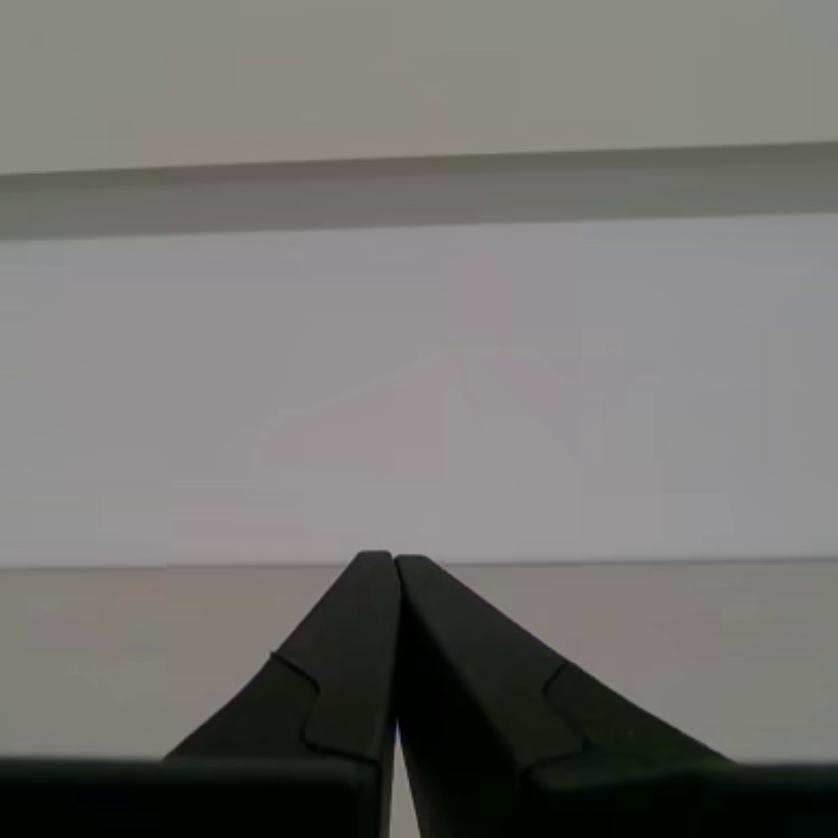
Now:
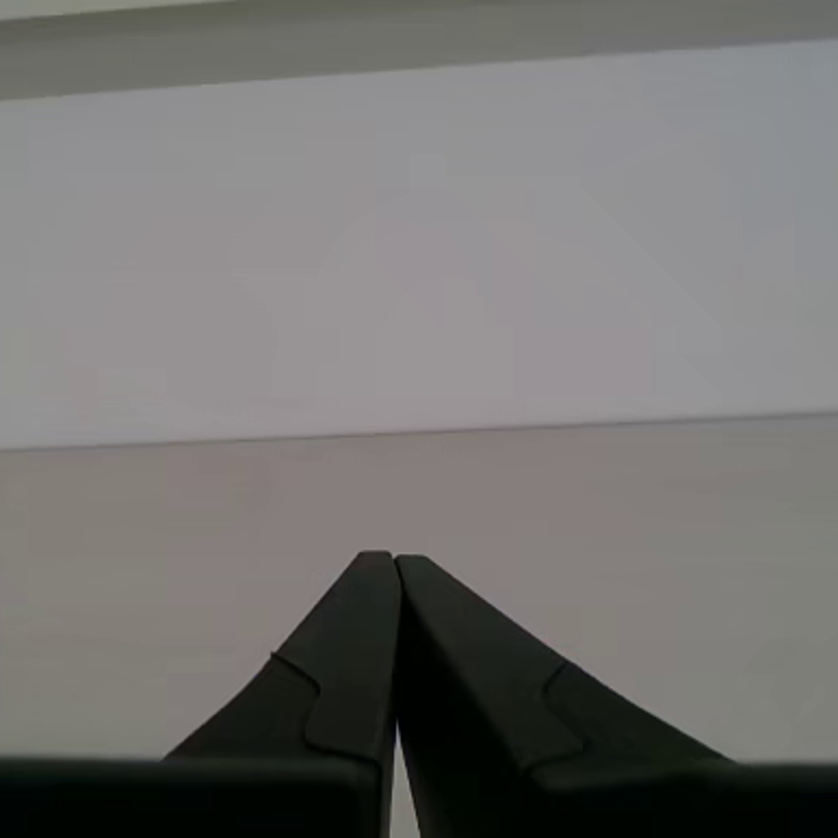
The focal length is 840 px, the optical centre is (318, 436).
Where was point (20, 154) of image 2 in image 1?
[38, 288]
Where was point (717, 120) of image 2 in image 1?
[700, 278]
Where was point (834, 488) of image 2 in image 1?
[825, 634]
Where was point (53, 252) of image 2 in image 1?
[63, 379]
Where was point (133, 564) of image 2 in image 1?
[124, 692]
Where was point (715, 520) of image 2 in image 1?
[707, 664]
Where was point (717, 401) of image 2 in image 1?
[707, 541]
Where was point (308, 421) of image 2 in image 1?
[304, 549]
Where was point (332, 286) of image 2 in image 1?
[332, 420]
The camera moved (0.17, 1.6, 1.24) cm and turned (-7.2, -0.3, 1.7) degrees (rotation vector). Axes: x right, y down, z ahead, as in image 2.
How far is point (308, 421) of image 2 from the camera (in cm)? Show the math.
In image 1: (304, 549)
Lens distortion: small
With the camera's turn undone = (304, 549) rotated by (7.2, 0.3, -1.7) degrees = (310, 443)
Disparity in y = 443 − 421 = 22 px
Pixels from centre = 443 − 436 = 7 px
Depth = (focal length × move down − pixels from centre × move ahead) ÷ disparity = (840 × 1.6 − 7 × 1.24) ÷ 22 = (1344 − 8.68) ÷ 22 = 1335.32 ÷ 22 = 60.7 cm
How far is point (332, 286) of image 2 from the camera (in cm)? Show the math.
In image 1: (332, 420)
Lens distortion: small
With the camera's turn undone = (332, 420) rotated by (7.2, 0.3, -1.7) degrees = (335, 313)
Disparity in y = 313 − 286 = 27 px
Pixels from centre = 313 − 436 = -123 px
Depth = (focal length × move down − pixels from centre × move ahead) ÷ disparity = (840 × 1.6 − (-123) × 1.24) ÷ 27 = (1344 − (-152.52)) ÷ 27 = 1496.52 ÷ 27 = 55.4 cm
